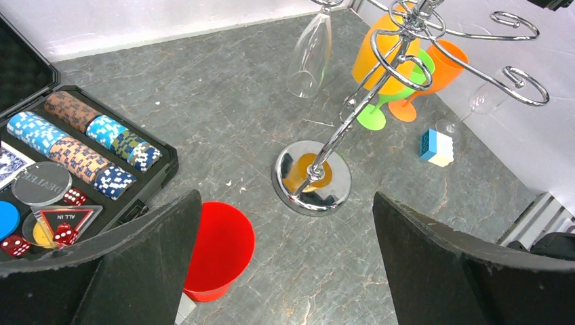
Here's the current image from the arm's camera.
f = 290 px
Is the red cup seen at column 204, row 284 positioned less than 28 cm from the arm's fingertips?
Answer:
Yes
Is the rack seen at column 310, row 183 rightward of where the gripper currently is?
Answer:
Yes
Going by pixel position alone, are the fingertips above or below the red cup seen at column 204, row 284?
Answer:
The fingertips appear above the red cup seen at column 204, row 284 in the shot.
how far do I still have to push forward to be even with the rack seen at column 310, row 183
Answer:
21.2 cm ahead.
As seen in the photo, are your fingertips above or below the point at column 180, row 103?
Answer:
The fingertips appear below the point at column 180, row 103 in the photo.
